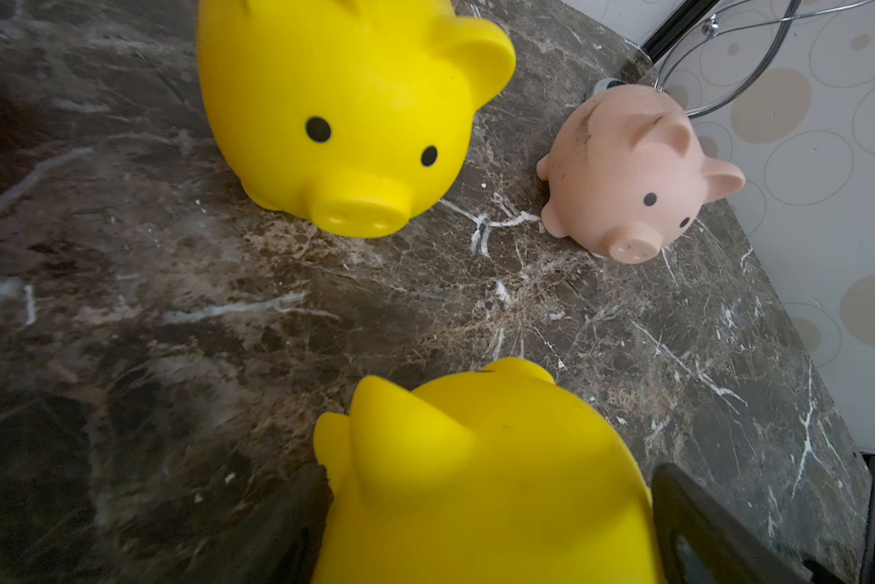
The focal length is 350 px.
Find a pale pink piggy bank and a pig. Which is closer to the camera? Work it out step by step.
Pale pink piggy bank: at (628, 169), depth ≈ 21.1 cm
Pig: at (350, 75), depth ≈ 10.3 cm
Compare the depths: 10.3 < 21.1
Closer: pig
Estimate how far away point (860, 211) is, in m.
0.511
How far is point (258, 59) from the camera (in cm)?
9.8
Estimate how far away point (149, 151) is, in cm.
14.5
